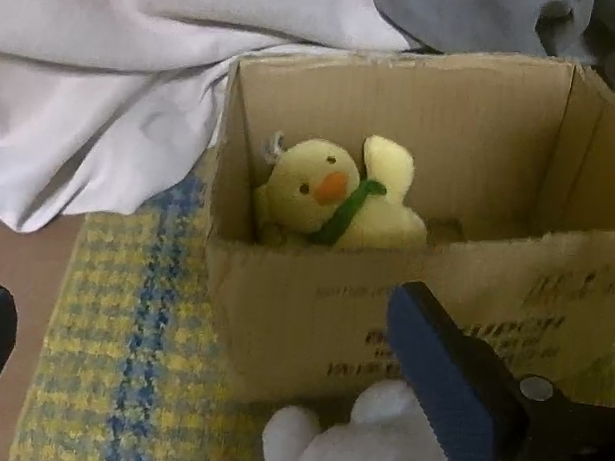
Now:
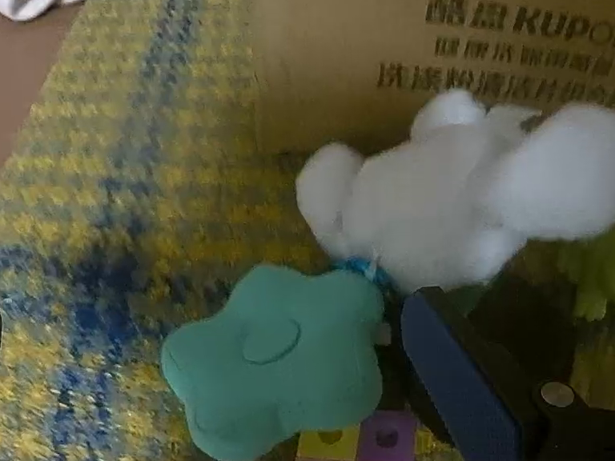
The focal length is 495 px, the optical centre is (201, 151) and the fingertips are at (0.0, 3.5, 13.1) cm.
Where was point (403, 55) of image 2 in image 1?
[347, 359]
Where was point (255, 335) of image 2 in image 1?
out of view
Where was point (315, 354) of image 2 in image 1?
out of view
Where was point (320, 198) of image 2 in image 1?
[278, 458]
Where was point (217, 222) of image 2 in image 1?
out of view
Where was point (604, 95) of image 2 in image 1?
[534, 354]
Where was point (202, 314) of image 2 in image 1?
out of view
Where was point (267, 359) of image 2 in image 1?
out of view
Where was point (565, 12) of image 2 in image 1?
[493, 323]
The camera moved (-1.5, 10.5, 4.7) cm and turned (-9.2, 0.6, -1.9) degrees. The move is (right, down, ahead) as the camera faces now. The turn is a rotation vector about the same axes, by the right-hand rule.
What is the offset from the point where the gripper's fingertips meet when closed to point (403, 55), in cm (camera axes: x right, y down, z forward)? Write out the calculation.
In image 1: (347, 359)
Lens distortion: too large to triangulate
Depth by eye ≈ 18.4 cm
Right of the camera ≈ 8.1 cm
Down from the camera ≈ -3.8 cm
Offset = (right, down, depth) − fingertips = (8.1, -3.8, 18.4) − (0.0, 3.5, 13.1) = (8.1, -7.3, 5.3) cm
Between the fingers? no
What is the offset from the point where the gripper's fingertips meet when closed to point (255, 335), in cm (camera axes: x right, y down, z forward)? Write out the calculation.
In image 1: out of view, so can't triangulate
Depth by eye ≈ 15.6 cm
Right of the camera ≈ 1.8 cm
Down from the camera ≈ 6.1 cm
Offset = (right, down, depth) − fingertips = (1.8, 6.1, 15.6) − (0.0, 3.5, 13.1) = (1.8, 2.6, 2.5) cm
Between the fingers? no
